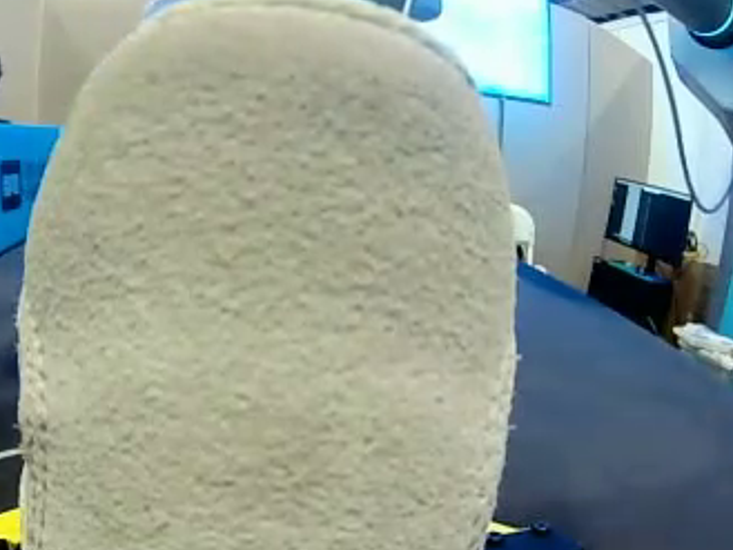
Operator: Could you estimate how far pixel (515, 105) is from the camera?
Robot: 223.4 cm.
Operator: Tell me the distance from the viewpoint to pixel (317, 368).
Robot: 5.1 cm.
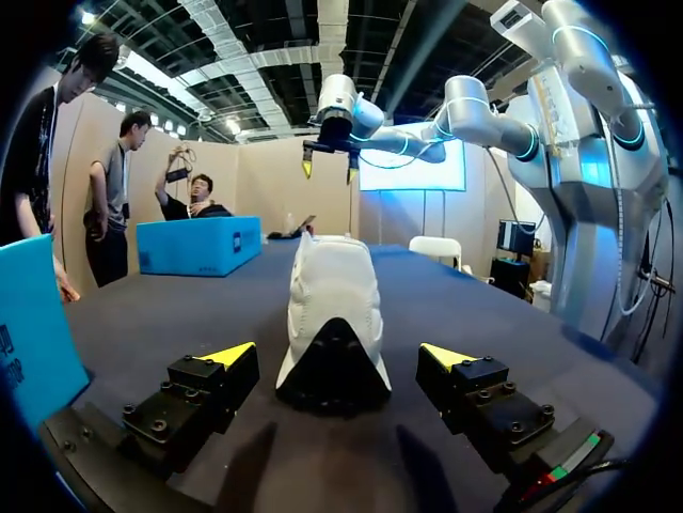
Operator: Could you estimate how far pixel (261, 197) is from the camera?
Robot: 253.9 cm.
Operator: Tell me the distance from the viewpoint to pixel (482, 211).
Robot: 221.1 cm.
